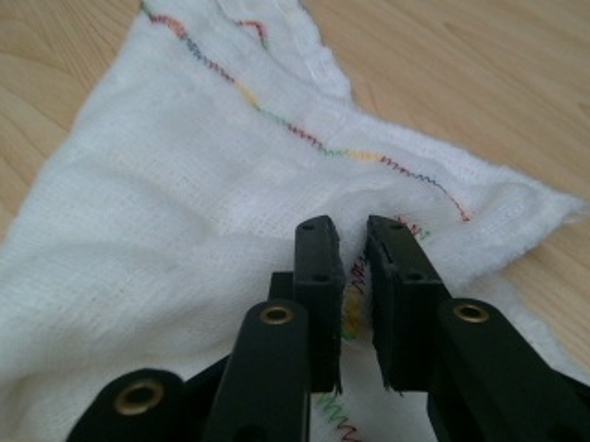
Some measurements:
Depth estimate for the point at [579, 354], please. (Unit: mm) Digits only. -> 117
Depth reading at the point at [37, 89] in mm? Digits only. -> 184
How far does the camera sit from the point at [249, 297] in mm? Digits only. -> 97
